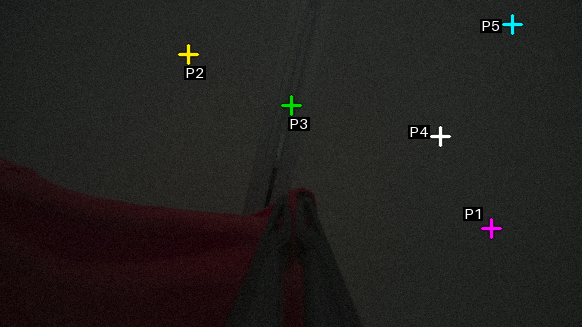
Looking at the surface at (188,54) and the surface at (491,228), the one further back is the surface at (188,54).
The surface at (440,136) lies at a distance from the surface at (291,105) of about 27.6 cm.
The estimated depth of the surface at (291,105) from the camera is 43.2 cm.
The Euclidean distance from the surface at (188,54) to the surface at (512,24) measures 62.9 cm.
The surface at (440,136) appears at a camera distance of 39.7 cm.
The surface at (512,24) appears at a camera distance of 39.3 cm.
